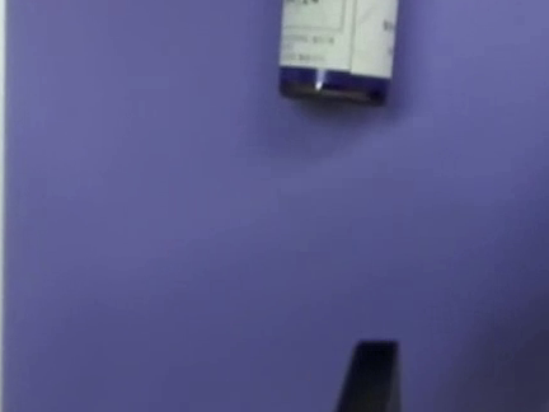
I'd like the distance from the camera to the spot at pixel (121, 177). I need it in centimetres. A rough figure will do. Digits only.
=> 22
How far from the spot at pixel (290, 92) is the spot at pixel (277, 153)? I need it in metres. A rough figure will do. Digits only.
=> 0.02
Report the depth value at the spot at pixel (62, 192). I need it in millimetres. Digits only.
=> 226
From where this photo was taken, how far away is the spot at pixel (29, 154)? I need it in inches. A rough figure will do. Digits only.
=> 9
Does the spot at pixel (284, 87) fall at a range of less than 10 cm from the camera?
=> no
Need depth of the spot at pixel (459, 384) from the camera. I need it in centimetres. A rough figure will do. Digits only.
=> 22
